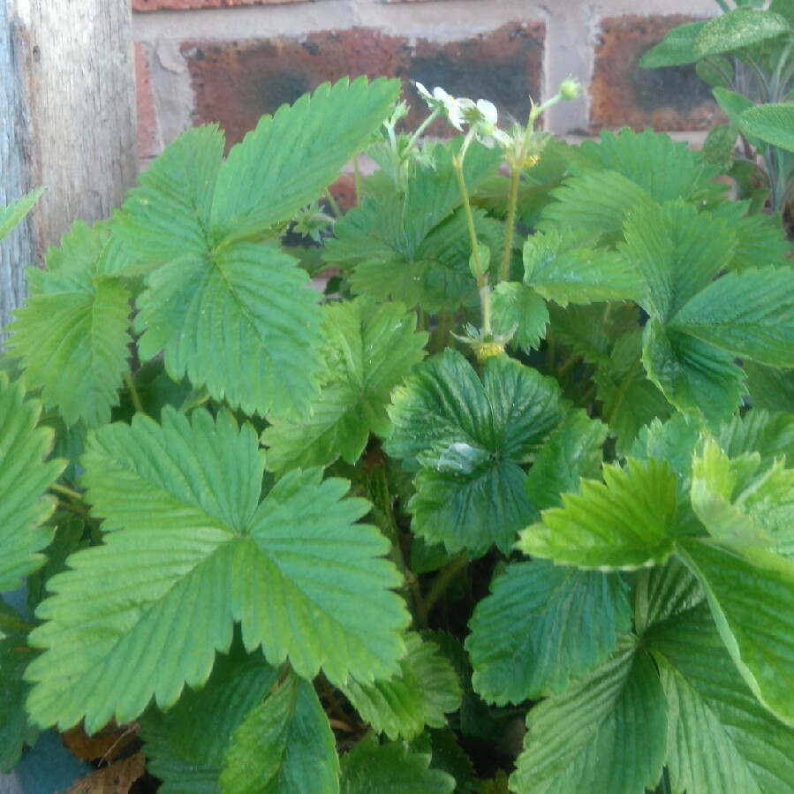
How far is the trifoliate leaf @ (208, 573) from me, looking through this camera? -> 372 mm
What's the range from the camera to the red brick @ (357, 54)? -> 731 mm
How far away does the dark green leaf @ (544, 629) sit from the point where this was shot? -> 374 mm
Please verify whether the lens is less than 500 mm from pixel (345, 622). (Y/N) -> Y
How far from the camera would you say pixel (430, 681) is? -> 411 mm
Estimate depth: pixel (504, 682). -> 369 mm
